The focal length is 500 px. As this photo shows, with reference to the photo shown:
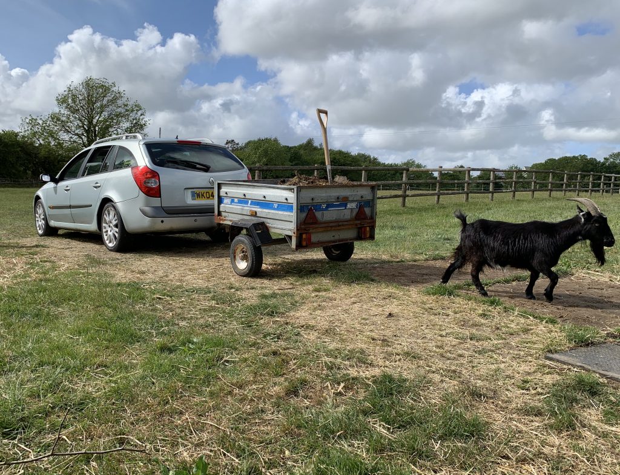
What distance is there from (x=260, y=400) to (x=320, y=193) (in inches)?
133

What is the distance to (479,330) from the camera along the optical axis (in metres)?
4.19

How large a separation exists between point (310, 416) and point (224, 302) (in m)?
2.44

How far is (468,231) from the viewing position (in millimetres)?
5477

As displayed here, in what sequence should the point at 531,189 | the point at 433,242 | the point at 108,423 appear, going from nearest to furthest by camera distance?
1. the point at 108,423
2. the point at 433,242
3. the point at 531,189

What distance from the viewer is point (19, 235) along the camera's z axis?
9.73m

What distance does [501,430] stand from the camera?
2.58 m

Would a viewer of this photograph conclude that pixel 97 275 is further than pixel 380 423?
Yes

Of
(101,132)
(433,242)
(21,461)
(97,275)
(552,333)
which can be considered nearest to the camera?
(21,461)

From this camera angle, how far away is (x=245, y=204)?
20.9 feet

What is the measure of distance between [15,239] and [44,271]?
3.68 meters

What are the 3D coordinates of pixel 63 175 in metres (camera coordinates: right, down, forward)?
(-4.45, -1.11, 9.09)

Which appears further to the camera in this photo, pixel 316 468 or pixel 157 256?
pixel 157 256

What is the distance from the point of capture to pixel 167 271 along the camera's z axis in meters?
6.40

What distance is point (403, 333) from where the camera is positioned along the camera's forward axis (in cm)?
405

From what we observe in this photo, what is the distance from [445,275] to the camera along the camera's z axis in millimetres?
5766

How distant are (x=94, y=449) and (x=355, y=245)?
6569 mm

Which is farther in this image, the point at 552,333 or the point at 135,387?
the point at 552,333

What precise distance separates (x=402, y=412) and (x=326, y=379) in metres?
0.58

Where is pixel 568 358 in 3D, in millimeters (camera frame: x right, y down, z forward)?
(1810, 849, 3537)

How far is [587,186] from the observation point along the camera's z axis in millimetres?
40094

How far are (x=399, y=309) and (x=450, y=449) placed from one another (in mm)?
2382

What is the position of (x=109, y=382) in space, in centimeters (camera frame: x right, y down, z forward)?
(-119, 86, 300)
